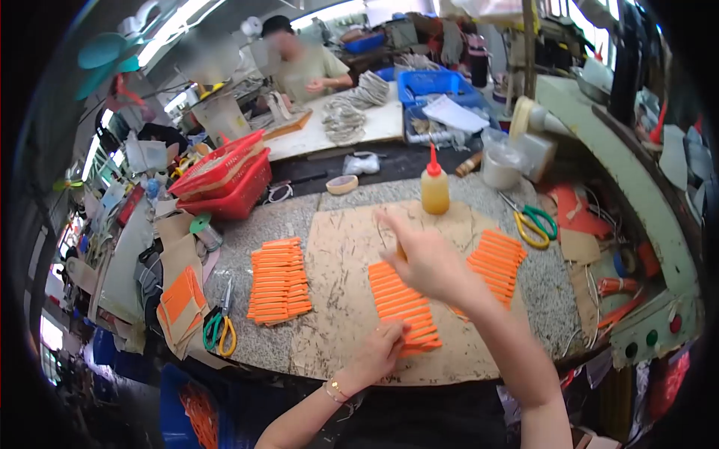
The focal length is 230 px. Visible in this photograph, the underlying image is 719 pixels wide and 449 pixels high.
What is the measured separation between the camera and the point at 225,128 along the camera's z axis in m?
0.918

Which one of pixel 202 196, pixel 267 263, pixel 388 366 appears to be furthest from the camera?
pixel 202 196

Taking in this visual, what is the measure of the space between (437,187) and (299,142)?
0.558 metres

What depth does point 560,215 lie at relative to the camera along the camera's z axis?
40.7cm

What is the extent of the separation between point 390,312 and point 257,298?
305 mm

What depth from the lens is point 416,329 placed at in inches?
14.83

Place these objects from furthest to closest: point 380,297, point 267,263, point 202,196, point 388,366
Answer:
1. point 202,196
2. point 267,263
3. point 380,297
4. point 388,366

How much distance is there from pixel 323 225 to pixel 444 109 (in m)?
0.578

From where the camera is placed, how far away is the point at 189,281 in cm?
55.3

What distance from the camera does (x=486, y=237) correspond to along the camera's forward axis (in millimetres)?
439

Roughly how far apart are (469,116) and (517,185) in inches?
13.09

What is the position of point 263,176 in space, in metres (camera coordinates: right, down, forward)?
(-0.351, -0.184, 0.728)

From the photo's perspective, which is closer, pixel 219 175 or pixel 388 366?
pixel 388 366

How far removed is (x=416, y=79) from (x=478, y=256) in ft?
4.185

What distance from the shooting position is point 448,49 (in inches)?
68.79

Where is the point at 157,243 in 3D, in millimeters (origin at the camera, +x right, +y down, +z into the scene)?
(-814, 57, 630)

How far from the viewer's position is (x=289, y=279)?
1.625ft

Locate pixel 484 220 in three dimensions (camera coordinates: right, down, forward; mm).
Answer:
(269, -20, 471)

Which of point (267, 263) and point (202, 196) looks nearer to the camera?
point (267, 263)

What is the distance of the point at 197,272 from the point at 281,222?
343mm

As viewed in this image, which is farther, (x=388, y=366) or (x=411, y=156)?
(x=411, y=156)

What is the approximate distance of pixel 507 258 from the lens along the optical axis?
39.8 centimetres

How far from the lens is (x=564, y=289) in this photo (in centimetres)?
32.0
